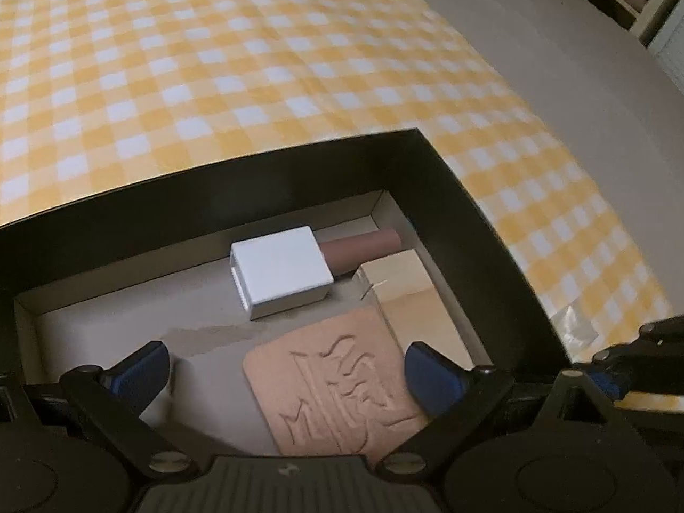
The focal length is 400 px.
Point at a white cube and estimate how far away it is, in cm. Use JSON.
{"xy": [280, 278], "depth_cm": 17.9}
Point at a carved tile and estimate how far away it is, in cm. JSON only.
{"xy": [331, 390], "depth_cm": 15.6}
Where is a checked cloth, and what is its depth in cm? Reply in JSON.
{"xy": [182, 78], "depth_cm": 26.8}
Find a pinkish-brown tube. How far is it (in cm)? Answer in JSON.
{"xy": [363, 249], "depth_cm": 19.8}
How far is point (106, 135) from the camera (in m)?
0.232
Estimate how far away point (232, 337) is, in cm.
18.2
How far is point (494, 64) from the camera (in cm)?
39.1
